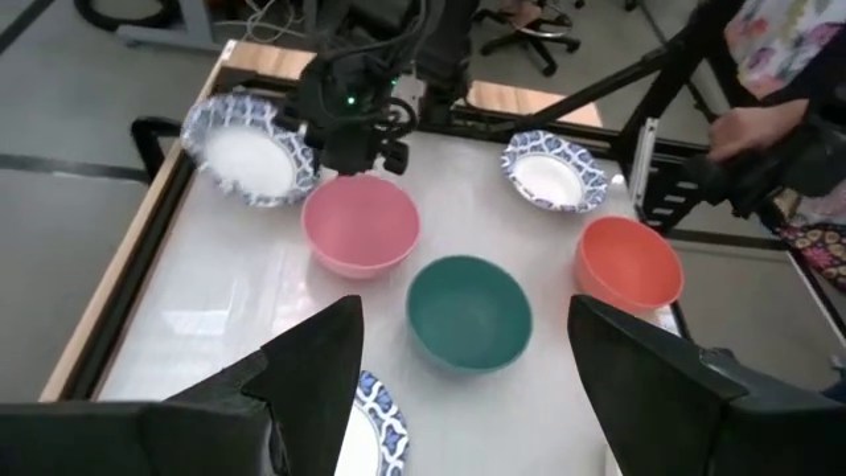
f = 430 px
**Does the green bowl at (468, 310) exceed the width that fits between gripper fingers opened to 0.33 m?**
nope

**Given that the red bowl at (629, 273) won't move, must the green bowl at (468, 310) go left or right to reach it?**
right

